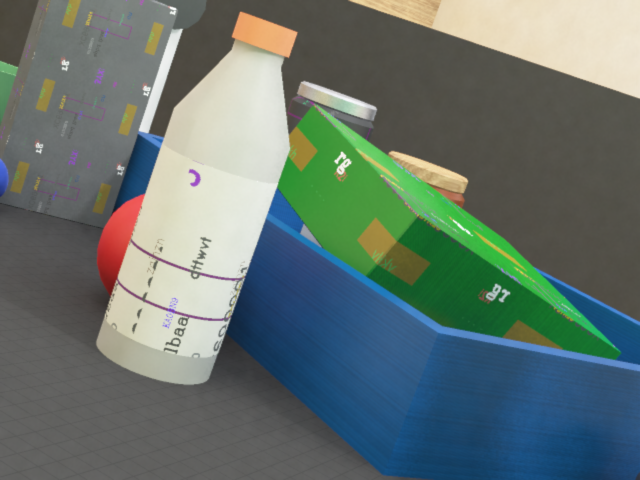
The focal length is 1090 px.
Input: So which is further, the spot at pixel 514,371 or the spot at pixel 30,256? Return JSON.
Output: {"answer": "spot at pixel 30,256"}
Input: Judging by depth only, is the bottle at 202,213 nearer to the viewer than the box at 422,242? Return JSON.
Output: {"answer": true}
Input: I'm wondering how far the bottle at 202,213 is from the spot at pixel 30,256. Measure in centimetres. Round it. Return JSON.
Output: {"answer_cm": 19}
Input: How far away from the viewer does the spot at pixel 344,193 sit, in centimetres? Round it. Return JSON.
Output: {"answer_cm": 67}
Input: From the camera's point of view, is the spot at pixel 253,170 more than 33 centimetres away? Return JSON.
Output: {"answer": true}
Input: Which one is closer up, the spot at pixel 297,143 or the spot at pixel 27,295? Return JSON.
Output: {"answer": "spot at pixel 27,295"}
